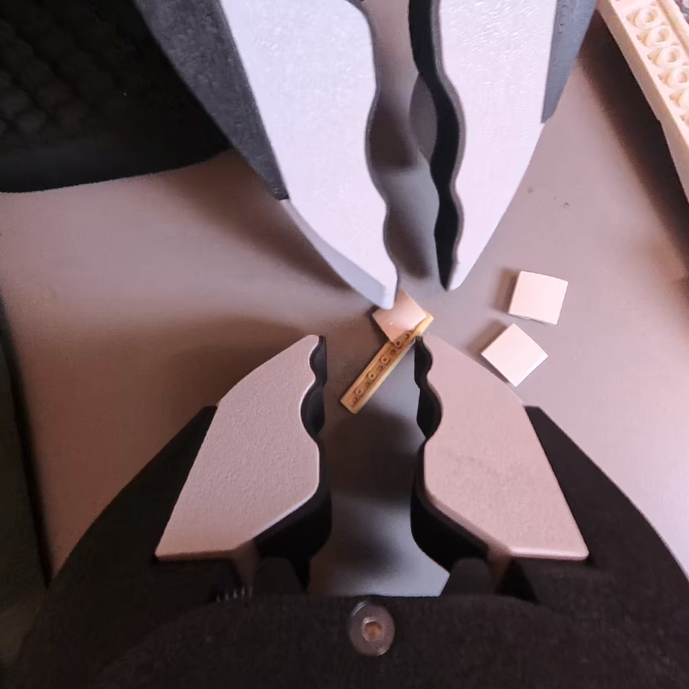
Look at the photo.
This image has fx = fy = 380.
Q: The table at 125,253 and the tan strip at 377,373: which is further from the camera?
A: It would be the table.
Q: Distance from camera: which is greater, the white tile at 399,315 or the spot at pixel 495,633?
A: The white tile at 399,315 is deeper.
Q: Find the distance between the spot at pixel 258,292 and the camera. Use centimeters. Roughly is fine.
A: Around 17cm.
